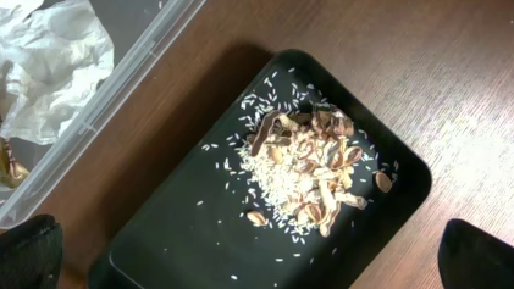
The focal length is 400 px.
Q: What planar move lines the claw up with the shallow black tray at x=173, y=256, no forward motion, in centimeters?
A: left by 7.0 centimeters; down by 22.1 centimeters
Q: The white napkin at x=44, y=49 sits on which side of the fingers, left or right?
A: left
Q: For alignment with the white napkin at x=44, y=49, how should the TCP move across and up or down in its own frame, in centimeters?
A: left by 16.9 centimeters; down by 3.1 centimeters
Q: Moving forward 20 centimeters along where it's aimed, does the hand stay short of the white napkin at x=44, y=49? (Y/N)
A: Y
